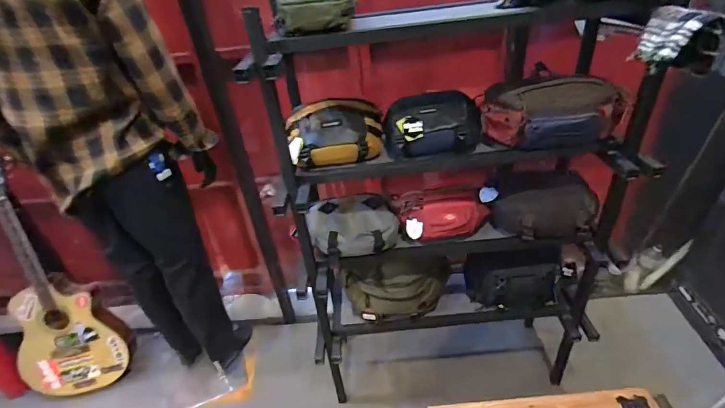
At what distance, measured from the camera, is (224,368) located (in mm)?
1573

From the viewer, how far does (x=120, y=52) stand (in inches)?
36.68

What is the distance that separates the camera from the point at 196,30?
116.2 cm

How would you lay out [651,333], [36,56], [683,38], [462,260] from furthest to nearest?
[651,333] > [462,260] > [36,56] > [683,38]

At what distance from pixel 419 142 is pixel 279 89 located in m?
0.421

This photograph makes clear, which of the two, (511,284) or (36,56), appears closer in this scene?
(36,56)

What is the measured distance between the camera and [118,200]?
1075 mm

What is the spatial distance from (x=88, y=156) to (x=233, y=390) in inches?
41.98

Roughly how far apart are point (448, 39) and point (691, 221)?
127.5 cm

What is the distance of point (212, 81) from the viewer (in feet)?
4.105

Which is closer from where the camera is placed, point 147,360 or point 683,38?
point 683,38

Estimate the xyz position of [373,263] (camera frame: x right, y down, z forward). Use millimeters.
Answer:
(35, 191, 1236)

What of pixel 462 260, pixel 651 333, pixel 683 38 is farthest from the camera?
pixel 651 333

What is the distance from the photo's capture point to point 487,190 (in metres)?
1.116

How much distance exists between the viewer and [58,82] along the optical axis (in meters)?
0.905

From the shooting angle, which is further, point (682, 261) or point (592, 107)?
point (682, 261)

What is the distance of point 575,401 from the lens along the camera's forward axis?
0.995m

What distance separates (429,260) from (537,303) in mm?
371

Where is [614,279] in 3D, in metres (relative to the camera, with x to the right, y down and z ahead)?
(1.215, 0.362, 1.848)

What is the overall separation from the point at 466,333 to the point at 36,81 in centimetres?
166.7

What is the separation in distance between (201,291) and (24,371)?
76.2 cm

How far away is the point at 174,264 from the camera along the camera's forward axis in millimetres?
1300

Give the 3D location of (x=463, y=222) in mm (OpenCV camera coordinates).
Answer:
(285, 52, 1079)
